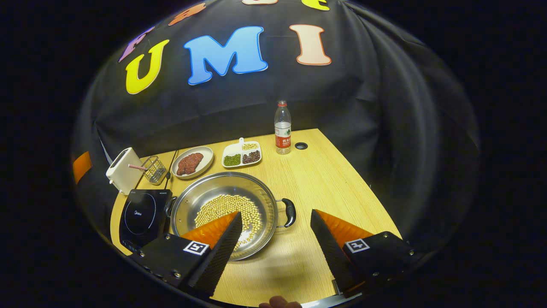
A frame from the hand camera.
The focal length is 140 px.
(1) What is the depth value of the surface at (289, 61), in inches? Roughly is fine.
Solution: I'd say 17 inches.
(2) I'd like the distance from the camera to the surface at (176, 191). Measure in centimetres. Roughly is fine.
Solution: 40 centimetres, roughly.
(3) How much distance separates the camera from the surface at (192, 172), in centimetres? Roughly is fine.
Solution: Its depth is about 47 centimetres.
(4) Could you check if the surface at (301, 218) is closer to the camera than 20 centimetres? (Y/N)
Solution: N
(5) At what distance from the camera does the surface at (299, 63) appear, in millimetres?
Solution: It's roughly 444 millimetres from the lens.
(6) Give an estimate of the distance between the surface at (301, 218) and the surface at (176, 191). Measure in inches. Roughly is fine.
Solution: 17 inches or so.
